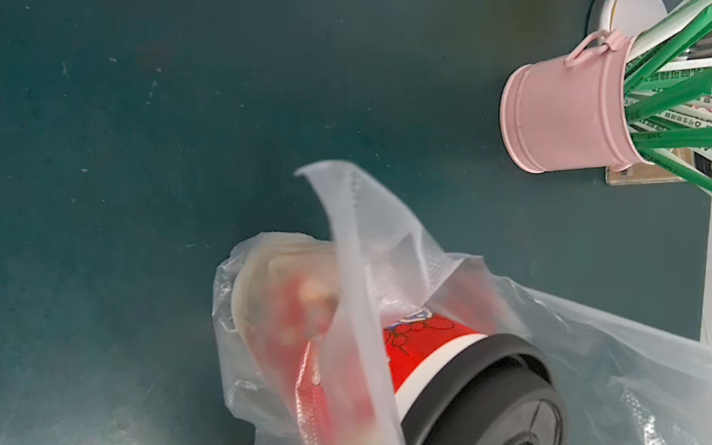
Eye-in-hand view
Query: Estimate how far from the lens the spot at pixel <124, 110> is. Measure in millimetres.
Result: Looks like 275 mm.
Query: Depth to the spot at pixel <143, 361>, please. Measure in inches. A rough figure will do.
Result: The spot at pixel <143, 361> sits about 11 in away.
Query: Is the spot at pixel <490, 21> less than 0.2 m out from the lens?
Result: no
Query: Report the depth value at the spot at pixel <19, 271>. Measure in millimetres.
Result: Depth: 254 mm.
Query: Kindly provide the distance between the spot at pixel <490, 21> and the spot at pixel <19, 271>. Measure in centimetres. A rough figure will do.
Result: Somewhere around 36 cm.
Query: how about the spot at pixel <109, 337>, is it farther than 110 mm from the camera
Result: yes
